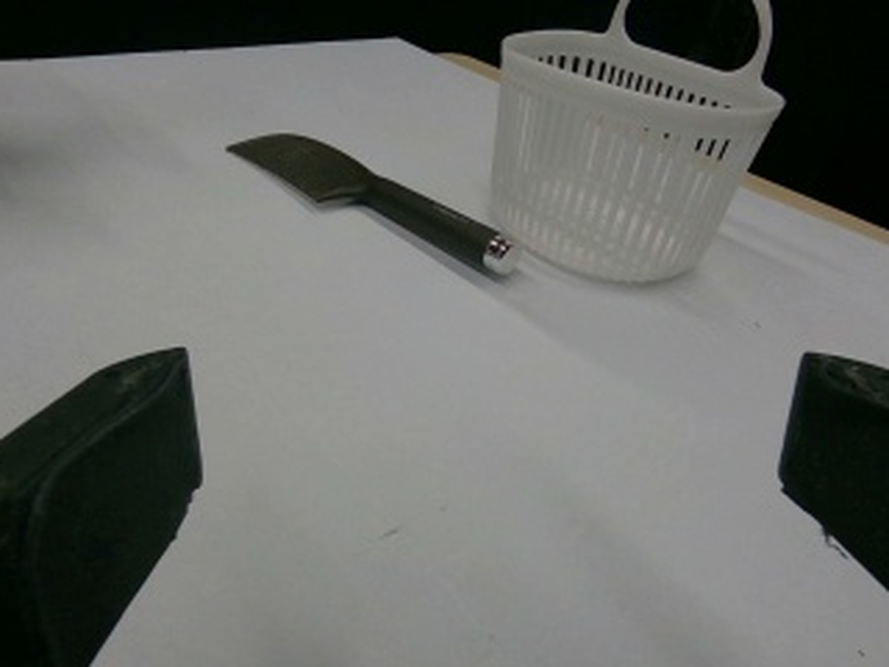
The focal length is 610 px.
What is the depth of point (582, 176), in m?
0.28
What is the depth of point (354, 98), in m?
0.50
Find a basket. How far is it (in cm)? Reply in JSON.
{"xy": [629, 154], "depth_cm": 26.0}
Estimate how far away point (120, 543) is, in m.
0.07
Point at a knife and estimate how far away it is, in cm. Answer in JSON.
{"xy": [370, 190], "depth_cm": 34.5}
